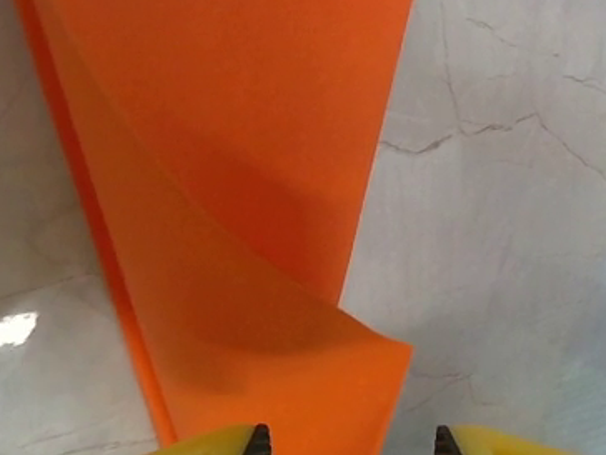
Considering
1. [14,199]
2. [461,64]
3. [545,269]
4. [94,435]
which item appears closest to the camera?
[14,199]

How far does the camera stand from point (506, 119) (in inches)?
6.96

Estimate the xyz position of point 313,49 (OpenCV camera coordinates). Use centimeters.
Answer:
(0.2, -3.3, 12.0)

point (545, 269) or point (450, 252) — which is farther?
point (545, 269)

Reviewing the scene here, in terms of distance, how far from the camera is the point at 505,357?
0.226 meters

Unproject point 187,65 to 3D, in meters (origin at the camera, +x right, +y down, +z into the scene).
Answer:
(-0.018, -0.026, 0.106)

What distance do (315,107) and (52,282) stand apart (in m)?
0.056

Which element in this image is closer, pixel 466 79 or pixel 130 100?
pixel 130 100

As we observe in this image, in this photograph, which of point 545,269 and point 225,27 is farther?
point 545,269

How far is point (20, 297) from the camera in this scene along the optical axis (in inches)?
4.15

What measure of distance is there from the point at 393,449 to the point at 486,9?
128 mm

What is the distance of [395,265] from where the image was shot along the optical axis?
0.166 meters

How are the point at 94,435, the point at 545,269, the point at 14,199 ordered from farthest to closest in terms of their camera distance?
the point at 545,269
the point at 94,435
the point at 14,199

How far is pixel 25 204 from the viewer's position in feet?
0.331

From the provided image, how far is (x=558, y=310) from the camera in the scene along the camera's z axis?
243mm

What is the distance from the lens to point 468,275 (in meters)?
0.191

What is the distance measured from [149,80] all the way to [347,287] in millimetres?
74

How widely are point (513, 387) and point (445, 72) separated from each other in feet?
0.447

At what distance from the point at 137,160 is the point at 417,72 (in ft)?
0.235

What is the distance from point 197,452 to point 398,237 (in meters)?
0.093

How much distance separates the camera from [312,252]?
0.142 m

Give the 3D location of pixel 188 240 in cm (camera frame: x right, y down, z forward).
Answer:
(-1.9, 0.2, 11.2)

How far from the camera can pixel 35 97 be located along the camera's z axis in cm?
9.6
